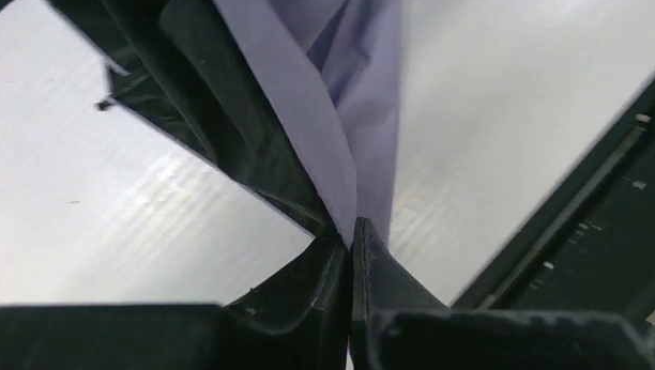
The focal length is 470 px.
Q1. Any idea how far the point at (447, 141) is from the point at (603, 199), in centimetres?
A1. 8.1

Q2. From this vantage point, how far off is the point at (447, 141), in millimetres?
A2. 204

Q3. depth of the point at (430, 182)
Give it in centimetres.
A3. 20.5

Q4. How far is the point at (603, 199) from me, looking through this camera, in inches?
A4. 8.2

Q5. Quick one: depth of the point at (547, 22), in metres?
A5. 0.198

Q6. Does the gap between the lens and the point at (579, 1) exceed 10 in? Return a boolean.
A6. false

